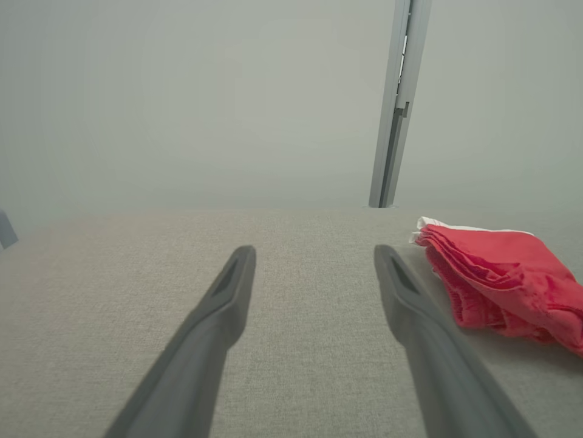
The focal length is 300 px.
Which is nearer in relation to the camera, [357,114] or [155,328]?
[155,328]

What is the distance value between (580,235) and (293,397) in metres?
0.460

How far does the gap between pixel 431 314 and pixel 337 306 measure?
0.194 meters

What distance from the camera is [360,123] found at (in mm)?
684

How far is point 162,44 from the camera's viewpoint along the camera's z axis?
0.615 metres

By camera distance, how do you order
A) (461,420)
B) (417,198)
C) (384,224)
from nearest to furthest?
1. (461,420)
2. (384,224)
3. (417,198)

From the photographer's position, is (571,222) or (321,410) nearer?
(321,410)

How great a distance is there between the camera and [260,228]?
0.398 m

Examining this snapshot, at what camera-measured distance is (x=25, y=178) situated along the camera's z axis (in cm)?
73.6

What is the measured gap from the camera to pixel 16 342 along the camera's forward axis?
0.238m

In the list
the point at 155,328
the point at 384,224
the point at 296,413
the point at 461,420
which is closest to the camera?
the point at 461,420

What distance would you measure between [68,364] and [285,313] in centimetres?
15.9

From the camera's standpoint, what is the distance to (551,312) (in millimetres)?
173

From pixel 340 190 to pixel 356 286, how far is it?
50.3cm

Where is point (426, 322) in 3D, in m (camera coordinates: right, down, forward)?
(0.033, 0.025, 0.069)

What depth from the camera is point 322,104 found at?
66.6 cm

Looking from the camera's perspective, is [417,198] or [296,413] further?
[417,198]

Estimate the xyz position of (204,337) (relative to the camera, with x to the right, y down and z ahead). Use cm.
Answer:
(-1.9, 2.6, 6.6)

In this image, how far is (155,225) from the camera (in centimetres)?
41.2

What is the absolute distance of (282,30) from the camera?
1.982 feet

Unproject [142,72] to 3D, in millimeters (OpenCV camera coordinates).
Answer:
(-301, -297, 637)

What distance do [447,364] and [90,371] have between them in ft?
0.795

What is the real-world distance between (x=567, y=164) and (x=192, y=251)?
0.938 m
